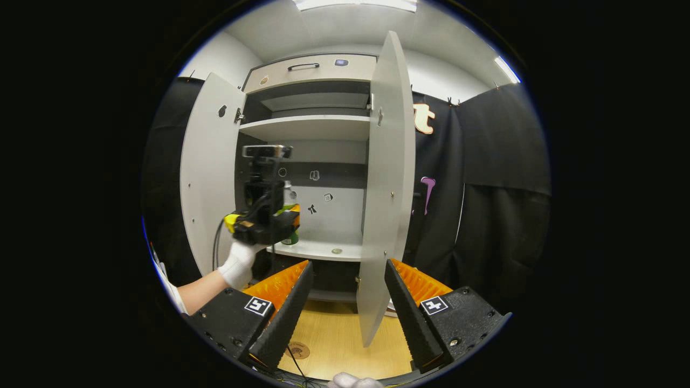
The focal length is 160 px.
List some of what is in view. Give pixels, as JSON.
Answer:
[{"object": "shelf", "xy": [337, 250]}]

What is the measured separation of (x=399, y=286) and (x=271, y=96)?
68.8 centimetres

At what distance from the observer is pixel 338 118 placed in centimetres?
36.8

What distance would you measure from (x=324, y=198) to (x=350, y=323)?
605 millimetres

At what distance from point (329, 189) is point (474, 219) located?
3.361 feet

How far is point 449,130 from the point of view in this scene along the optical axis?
86.8cm

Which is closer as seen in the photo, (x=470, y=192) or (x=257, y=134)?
(x=257, y=134)

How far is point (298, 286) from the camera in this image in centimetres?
10.5

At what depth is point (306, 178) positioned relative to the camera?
0.68 meters

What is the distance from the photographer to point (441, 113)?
839mm

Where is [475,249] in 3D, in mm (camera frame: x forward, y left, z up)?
(830, -946, -348)

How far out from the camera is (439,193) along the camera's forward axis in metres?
0.98

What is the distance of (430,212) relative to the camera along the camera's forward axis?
1005 millimetres

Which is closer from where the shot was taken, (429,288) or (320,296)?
(429,288)

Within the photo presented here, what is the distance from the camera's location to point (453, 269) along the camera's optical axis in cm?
101.1

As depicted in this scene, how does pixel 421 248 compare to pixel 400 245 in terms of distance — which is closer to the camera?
pixel 400 245

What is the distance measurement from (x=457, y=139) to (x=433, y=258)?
1.07m

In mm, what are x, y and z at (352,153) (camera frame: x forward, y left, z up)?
(658, -29, 258)
